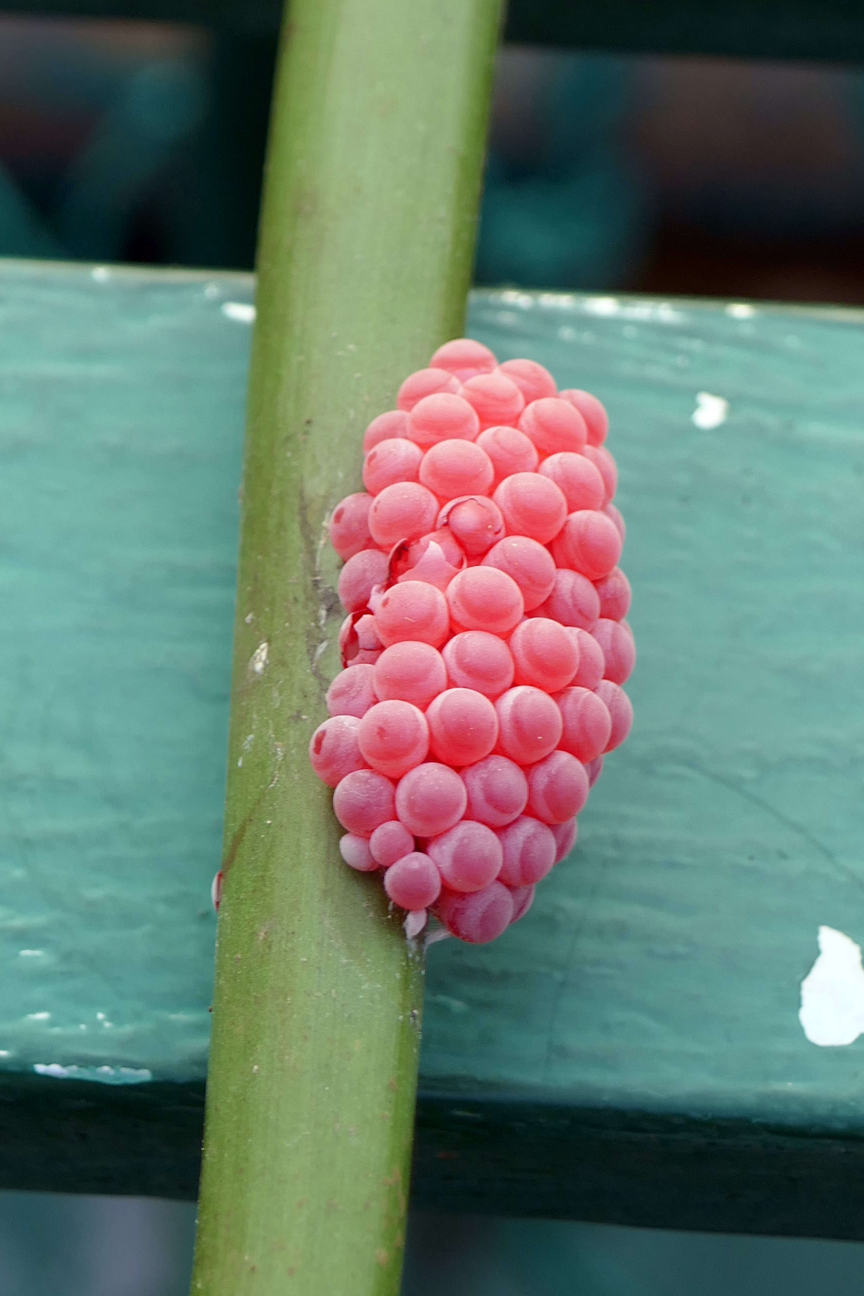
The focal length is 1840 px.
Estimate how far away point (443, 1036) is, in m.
0.086
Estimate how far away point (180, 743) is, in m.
0.093
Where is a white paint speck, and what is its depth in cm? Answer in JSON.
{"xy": [95, 1073], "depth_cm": 8.6}
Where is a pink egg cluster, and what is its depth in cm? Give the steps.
Pixel: (475, 639)
Opposite edges: (455, 935), (491, 354)
Apparent span = √((491 − 455)² + (935 − 354)²) = 582 px
Physical span ≈ 2.5 cm
Distance = focal length × physical span ÷ apparent span = 1840 × 2.5 ÷ 582 = 7.9 cm
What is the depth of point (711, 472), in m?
0.102
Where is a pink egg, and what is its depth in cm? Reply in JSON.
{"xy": [430, 800], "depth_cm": 7.5}
